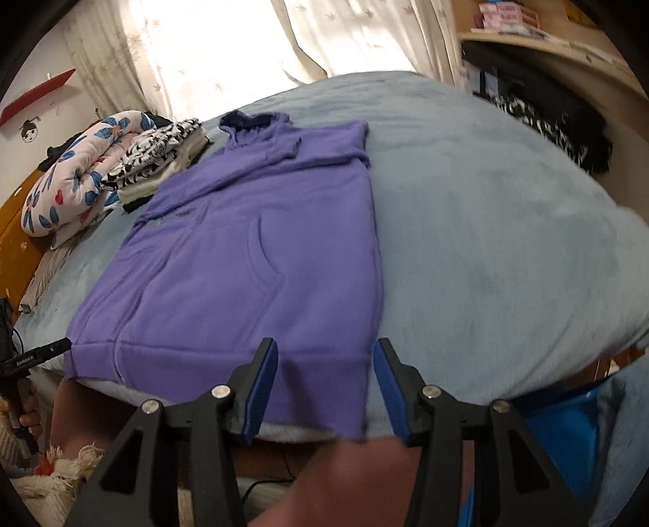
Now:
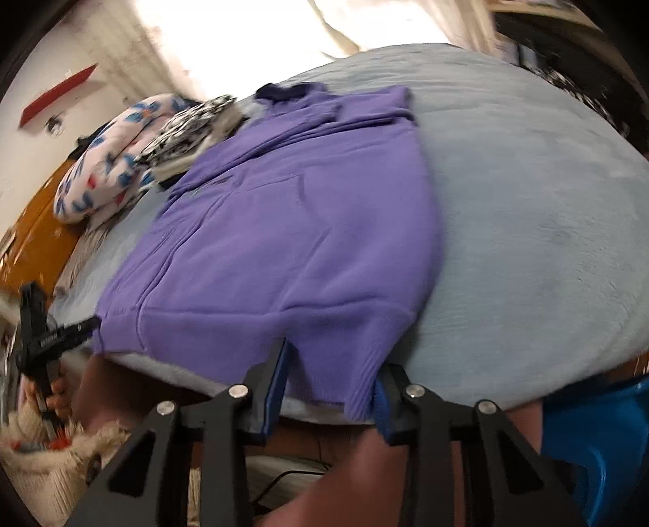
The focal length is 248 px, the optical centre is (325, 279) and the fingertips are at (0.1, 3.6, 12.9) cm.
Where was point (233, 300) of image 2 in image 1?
[204, 339]
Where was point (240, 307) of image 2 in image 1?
[210, 346]
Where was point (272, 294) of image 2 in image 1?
[237, 335]
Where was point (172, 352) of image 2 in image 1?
[149, 384]
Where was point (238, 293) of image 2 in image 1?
[208, 333]
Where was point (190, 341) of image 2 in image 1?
[166, 374]
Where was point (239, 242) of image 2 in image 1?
[203, 285]
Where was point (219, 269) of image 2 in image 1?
[189, 308]
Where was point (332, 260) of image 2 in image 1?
[288, 311]
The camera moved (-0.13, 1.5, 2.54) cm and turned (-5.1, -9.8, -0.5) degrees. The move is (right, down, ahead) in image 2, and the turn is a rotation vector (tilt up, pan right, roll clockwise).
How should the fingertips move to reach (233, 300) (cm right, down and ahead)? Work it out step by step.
In image 1: (204, 339)
Lens distortion: too large to triangulate
Depth ≈ 14.4 cm
Right of the camera ≈ -5.6 cm
Down from the camera ≈ 1.3 cm
Offset = (right, down, depth) - fingertips = (-5.6, 1.3, 14.4) - (0.1, 3.6, 12.9) = (-5.7, -2.3, 1.5) cm
Would the fingertips close on that exact spot? no
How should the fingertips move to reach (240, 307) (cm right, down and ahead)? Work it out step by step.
In image 1: (210, 346)
Lens distortion: too large to triangulate
Depth ≈ 13.8 cm
Right of the camera ≈ -4.9 cm
Down from the camera ≈ 1.7 cm
Offset = (right, down, depth) - fingertips = (-4.9, 1.7, 13.8) - (0.1, 3.6, 12.9) = (-5.0, -1.9, 0.9) cm
Would the fingertips close on that exact spot? no
